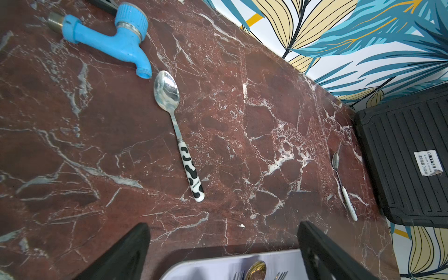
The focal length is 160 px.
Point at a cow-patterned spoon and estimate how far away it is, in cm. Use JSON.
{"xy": [167, 95], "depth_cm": 22.2}
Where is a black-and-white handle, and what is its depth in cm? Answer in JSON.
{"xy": [190, 169], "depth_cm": 22.0}
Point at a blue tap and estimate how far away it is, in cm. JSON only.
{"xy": [120, 45], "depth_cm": 20.2}
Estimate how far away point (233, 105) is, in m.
0.31
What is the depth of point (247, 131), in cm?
31.2
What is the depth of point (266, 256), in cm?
25.9
